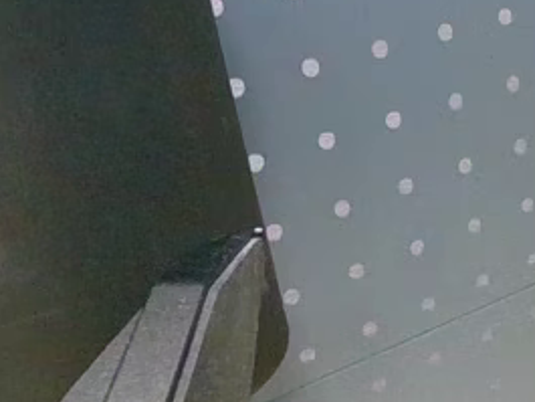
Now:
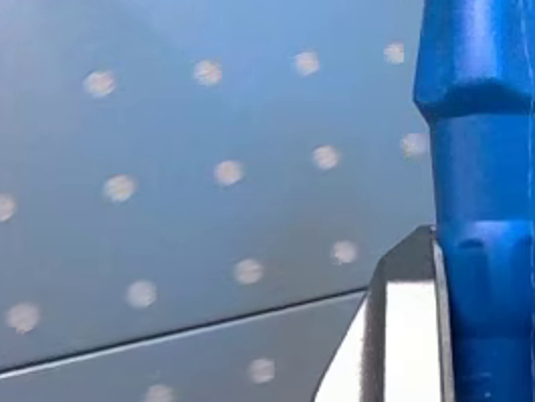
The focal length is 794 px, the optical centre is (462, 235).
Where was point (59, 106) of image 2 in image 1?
out of view
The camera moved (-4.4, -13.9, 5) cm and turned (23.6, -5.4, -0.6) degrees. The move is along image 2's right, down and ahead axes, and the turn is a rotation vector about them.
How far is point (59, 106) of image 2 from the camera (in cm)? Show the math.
Match in image 1: out of view, so can't triangulate
Estimated depth ≈ 17.7 cm
